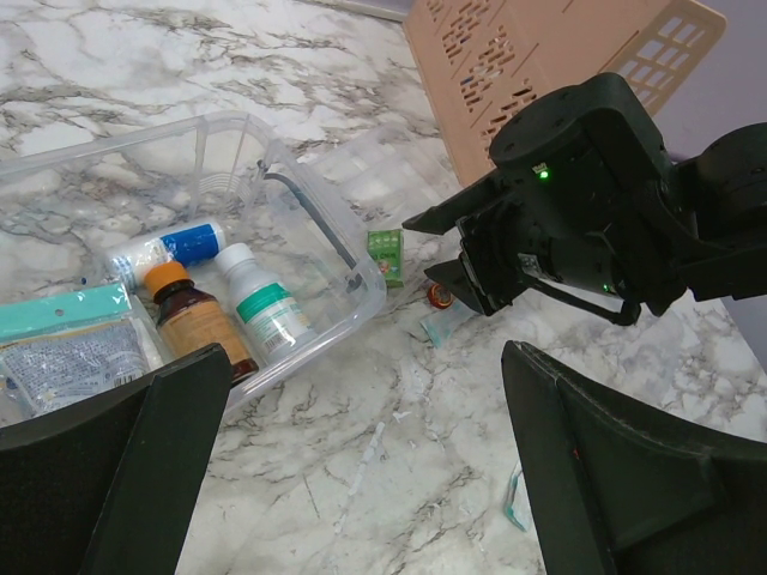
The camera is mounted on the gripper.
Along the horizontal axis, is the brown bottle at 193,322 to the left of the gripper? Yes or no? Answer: Yes.
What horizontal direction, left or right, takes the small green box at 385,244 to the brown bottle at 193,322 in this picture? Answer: Left.
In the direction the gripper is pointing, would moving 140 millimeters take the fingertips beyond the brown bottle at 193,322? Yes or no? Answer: Yes.
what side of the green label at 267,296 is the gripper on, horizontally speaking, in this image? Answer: Right.
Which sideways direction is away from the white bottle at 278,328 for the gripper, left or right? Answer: Right.
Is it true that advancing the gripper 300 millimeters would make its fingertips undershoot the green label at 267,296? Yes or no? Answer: No.
